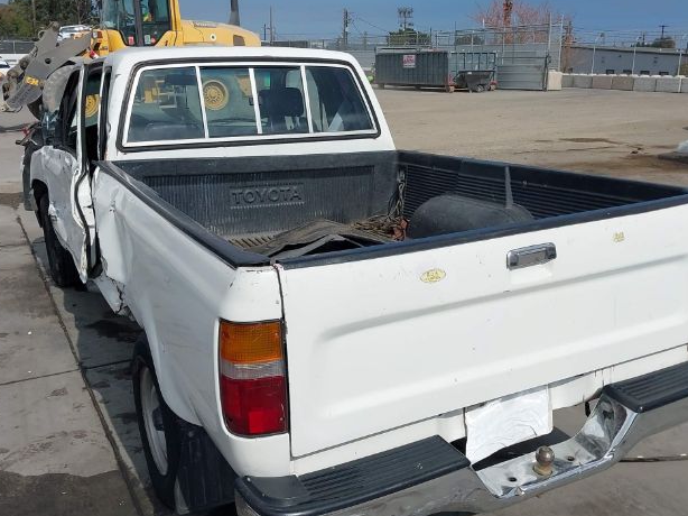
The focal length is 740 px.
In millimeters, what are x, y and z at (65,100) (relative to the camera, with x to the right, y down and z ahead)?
(-2255, -1276, 6038)

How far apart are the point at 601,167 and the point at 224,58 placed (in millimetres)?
8813

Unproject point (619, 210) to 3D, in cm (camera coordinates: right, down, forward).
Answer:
(105, -18, 277)

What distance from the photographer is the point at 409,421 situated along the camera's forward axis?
2458mm

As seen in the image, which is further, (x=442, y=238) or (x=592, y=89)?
(x=592, y=89)

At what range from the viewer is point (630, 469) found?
355 cm

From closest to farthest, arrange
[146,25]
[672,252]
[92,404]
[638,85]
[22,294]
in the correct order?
[672,252]
[92,404]
[22,294]
[146,25]
[638,85]

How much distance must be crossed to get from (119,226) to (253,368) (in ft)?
5.54

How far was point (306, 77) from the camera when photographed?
493 centimetres

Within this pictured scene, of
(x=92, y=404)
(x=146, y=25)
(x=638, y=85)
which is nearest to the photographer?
(x=92, y=404)

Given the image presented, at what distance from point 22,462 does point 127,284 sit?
1.12 m

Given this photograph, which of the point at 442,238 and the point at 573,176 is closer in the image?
the point at 442,238

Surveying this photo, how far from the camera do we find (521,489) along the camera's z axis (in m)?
2.53

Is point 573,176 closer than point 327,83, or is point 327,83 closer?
point 573,176

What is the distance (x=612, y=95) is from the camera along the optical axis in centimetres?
3037

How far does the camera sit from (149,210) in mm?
3021

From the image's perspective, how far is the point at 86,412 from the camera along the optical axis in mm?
4281

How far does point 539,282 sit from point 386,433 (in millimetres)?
758

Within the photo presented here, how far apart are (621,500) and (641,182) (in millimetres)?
1458

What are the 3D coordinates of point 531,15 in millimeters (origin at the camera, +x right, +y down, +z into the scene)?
(13829, -17870, 53788)

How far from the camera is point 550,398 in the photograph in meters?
2.81

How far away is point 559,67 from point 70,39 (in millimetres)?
26704

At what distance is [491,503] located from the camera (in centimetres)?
244
